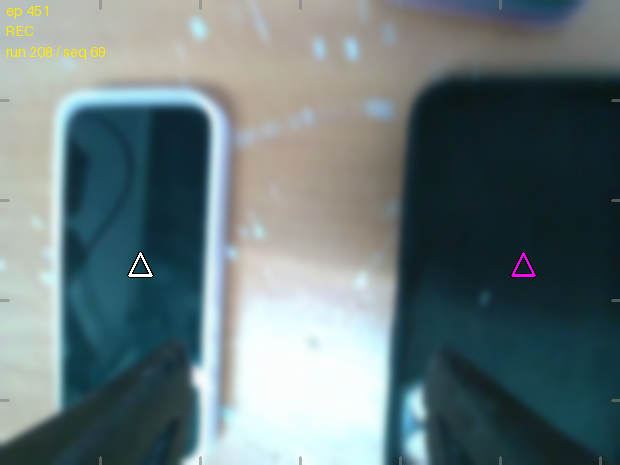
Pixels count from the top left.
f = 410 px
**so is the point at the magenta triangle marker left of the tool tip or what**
No.

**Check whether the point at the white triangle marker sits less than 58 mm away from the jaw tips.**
No.

